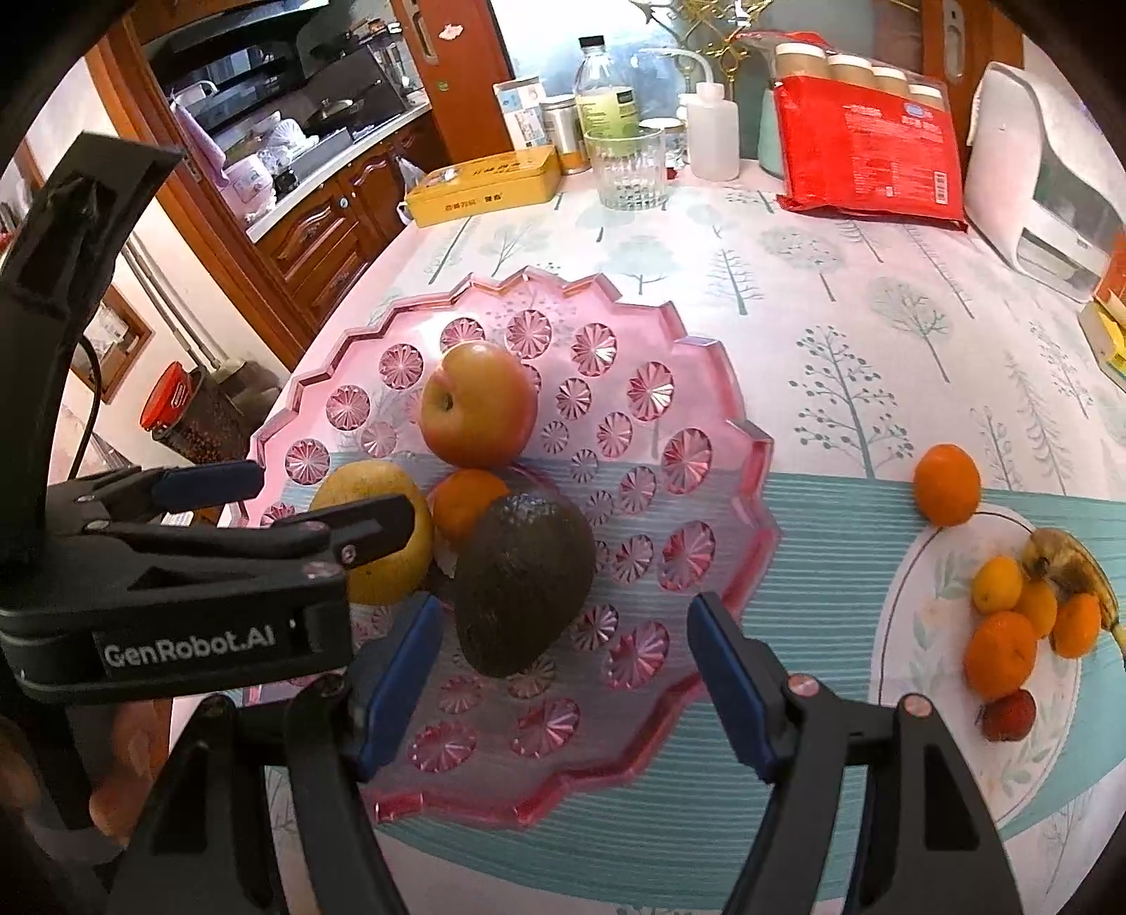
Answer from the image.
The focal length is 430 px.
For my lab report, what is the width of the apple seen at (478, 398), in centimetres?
5.9
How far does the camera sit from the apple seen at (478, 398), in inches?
7.7
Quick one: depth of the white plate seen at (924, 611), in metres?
0.157
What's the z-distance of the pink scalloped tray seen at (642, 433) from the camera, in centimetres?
20.3
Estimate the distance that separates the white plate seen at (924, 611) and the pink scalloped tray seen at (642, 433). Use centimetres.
18.0
